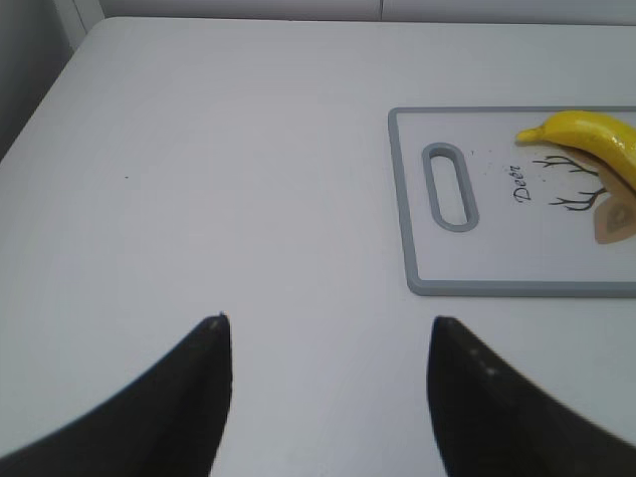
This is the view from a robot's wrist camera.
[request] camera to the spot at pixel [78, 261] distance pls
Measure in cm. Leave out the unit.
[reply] 42
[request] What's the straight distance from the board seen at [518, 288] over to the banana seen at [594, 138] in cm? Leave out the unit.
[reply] 18
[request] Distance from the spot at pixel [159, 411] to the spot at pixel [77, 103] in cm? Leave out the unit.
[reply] 56
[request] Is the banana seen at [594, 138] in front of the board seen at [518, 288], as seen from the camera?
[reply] No
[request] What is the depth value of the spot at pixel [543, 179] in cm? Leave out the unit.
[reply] 46
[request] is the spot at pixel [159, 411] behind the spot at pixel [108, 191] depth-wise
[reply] No
